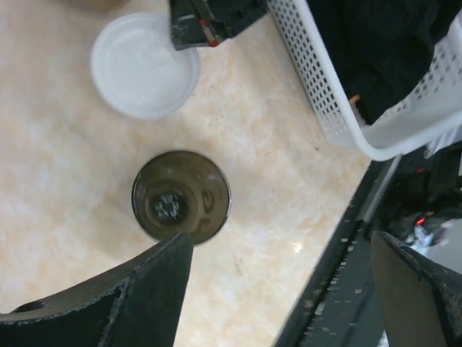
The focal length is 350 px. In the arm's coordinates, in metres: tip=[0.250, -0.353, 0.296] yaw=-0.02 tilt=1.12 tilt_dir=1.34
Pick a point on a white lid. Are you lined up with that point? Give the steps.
White lid: at (145, 74)
Spot straight below the gripper: (180, 258)
Offset right in the image: about -0.055 m
Offset up in the image: about 0.169 m
Image right, in the arm's axes = (cos(yaw), sin(yaw)) = (cos(-0.02), sin(-0.02)) = (1.000, -0.020)
Image up, in the arm's axes = (-sin(yaw), cos(yaw)) = (0.020, 1.000)
Move = offset right * image right + offset up * image up = -0.055 * (1.000, -0.020) + 0.169 * (0.020, 1.000) = (-0.052, 0.170) m
New position = tip + move = (0.250, -0.353) + (-0.052, 0.170) = (0.198, -0.183) m
Length of the move = sqrt((-0.052)^2 + 0.170^2) = 0.178 m
Lined up (within 0.02 m)? 0.178 >= 0.02, so no
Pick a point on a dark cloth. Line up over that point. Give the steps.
Dark cloth: at (382, 34)
Spot straight below the gripper: (180, 258)
Offset right in the image: about 0.193 m
Offset up in the image: about 0.255 m
Image right, in the arm's axes = (cos(yaw), sin(yaw)) = (cos(-0.02), sin(-0.02)) = (1.000, -0.020)
Image up, in the arm's axes = (-sin(yaw), cos(yaw)) = (0.020, 1.000)
Move = offset right * image right + offset up * image up = 0.193 * (1.000, -0.020) + 0.255 * (0.020, 1.000) = (0.198, 0.251) m
New position = tip + move = (0.250, -0.353) + (0.198, 0.251) = (0.448, -0.102) m
Length of the move = sqrt(0.198^2 + 0.251^2) = 0.320 m
Lined up to begin with (within 0.02 m)? 0.320 >= 0.02, so no
